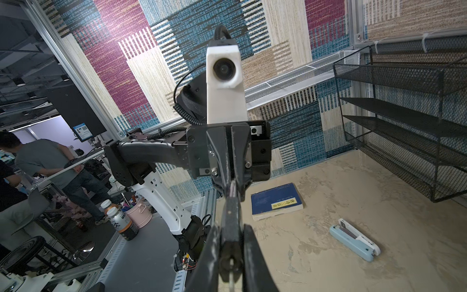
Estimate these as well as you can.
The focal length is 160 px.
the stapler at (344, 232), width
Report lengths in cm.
4.9cm
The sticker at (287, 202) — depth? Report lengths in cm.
60.9cm
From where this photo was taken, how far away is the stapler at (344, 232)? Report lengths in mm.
444mm
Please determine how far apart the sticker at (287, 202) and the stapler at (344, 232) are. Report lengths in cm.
19.3cm
